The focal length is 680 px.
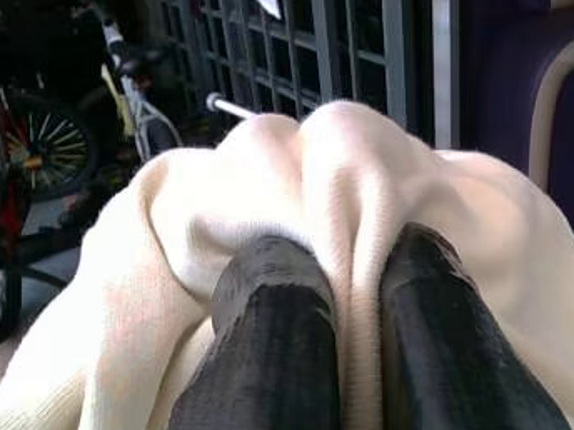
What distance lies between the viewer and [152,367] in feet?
0.314

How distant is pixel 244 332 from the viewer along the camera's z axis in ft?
0.221

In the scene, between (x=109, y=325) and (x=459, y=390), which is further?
(x=109, y=325)

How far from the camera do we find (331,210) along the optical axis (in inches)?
3.41

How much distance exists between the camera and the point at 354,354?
7.5cm

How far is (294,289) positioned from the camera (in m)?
0.073

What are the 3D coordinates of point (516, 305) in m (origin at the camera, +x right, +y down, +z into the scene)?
(0.038, 0.015, 0.114)

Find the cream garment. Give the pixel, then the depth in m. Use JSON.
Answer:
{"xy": [321, 182], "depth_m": 0.091}

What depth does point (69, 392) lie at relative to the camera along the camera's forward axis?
96 millimetres

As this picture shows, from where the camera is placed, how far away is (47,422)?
0.094 meters

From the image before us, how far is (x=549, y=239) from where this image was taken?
0.132 metres

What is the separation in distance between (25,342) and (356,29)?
1218 millimetres

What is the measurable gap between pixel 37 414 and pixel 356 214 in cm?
5.2

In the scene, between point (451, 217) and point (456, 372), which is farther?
point (451, 217)

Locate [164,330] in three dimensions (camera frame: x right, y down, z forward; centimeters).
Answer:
(-1.8, 1.7, 9.8)

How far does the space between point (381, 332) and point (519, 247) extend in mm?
56

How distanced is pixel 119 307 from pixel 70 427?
1.8 centimetres
